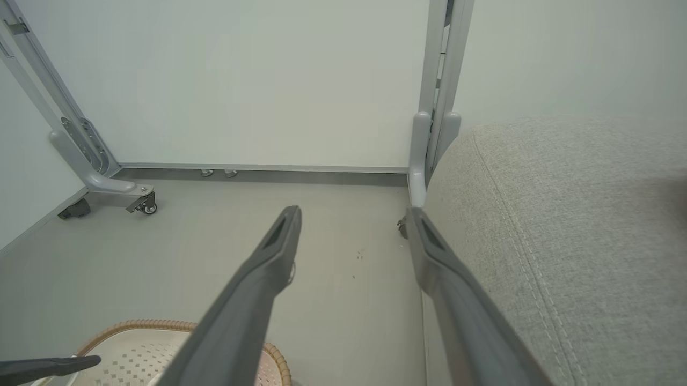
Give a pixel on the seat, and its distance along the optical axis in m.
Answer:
(563, 214), 0.198 m

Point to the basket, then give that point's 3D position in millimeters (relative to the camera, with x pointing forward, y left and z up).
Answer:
[139,324], at (347, 275, -179)

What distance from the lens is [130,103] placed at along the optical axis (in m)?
0.709

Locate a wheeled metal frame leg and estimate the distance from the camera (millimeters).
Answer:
(107, 187), 735 millimeters

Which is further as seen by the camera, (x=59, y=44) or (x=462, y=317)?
(x=59, y=44)

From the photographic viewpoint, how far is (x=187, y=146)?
30.63 inches

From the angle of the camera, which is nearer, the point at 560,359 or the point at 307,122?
the point at 560,359

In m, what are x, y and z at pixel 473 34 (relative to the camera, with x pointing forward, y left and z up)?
(0.511, -0.258, 0.313)

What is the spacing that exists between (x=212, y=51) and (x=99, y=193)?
1.988 ft

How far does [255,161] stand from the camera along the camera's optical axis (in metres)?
0.782

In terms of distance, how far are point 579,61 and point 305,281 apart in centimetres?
71.9

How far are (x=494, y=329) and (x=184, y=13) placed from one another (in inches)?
29.51

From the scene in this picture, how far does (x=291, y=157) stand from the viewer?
0.757m

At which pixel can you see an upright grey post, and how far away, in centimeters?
[435,134], 64.5 centimeters

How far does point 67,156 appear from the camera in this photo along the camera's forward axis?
0.684 meters

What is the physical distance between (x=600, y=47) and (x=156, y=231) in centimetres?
110.8

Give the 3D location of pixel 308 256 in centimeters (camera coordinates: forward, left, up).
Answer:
(60.9, 7.8, -14.9)

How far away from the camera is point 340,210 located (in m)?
0.720

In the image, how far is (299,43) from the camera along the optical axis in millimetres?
565

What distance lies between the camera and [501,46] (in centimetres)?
51.7
